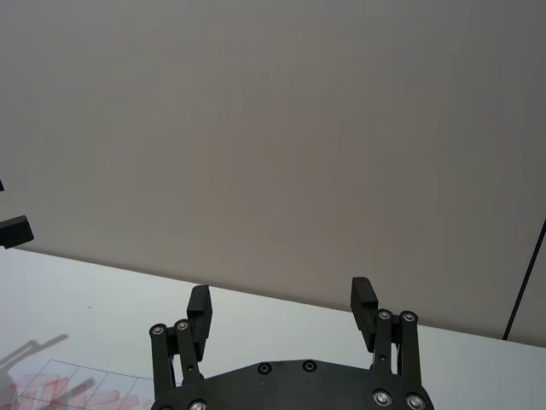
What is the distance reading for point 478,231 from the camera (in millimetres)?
357

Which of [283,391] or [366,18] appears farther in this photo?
[366,18]

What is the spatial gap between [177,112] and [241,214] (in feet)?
0.46

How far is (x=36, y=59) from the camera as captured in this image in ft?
1.28

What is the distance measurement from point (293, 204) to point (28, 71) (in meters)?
0.35

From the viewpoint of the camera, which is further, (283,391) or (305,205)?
(305,205)

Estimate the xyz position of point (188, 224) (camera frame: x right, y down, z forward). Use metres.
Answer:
(-0.110, 0.024, 0.430)

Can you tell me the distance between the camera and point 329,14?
308mm

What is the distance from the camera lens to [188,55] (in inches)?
14.04

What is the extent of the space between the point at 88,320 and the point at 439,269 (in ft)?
1.33

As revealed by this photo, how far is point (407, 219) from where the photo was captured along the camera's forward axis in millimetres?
369

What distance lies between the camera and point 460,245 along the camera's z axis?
367mm

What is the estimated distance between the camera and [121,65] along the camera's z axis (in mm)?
376

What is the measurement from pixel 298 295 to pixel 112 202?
274 mm

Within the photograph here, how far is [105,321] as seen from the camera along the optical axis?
379mm

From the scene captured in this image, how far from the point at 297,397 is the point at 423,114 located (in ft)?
1.01

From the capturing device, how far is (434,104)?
0.32 meters

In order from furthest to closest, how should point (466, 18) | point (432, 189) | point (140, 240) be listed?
point (140, 240) → point (432, 189) → point (466, 18)

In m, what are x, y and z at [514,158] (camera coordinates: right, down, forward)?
(0.232, -0.045, 0.322)

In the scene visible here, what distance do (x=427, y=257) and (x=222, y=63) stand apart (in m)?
0.31

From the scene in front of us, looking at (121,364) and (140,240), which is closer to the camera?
(121,364)

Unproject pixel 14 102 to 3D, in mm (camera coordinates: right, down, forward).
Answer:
(-327, -130, 417)

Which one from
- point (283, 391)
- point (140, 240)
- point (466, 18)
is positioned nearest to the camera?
point (283, 391)
